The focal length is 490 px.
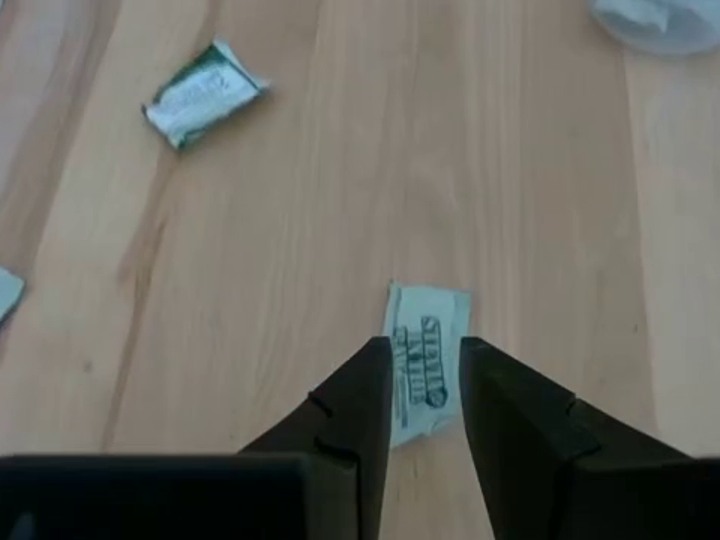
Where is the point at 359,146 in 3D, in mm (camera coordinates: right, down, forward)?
(0, -52, 205)

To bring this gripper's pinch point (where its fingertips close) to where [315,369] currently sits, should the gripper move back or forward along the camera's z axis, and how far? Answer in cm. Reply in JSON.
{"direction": "forward", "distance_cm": 6.8}

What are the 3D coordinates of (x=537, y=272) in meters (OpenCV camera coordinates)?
(0.069, 0.001, 0.185)

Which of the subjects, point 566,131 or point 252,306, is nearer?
point 252,306

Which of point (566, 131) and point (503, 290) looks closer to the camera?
point (503, 290)

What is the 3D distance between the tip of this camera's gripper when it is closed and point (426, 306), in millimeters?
74

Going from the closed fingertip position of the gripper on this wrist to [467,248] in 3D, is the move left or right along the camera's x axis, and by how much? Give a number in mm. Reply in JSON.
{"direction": "right", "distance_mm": 27}

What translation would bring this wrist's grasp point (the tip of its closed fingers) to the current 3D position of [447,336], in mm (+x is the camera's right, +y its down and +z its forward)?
(18, 5, 70)

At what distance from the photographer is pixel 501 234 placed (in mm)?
190

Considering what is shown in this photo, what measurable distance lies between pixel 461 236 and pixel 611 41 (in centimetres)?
12.3

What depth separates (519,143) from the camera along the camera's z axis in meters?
0.203

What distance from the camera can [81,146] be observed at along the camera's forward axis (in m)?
0.207

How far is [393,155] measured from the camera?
0.203 meters

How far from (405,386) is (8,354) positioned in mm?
146

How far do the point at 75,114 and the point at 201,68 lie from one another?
58mm

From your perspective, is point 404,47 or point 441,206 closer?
point 441,206

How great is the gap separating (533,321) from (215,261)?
123 millimetres

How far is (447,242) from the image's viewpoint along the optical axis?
0.190 metres

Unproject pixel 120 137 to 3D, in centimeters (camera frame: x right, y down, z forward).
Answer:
(-10.1, -5.6, 20.9)

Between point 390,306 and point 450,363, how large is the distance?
3.0 cm

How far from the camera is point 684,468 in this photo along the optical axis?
0.038m

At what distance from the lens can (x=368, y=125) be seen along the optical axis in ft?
0.682

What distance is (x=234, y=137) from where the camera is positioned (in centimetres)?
20.7

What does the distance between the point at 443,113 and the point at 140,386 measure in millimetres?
161

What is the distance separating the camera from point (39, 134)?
0.210 m
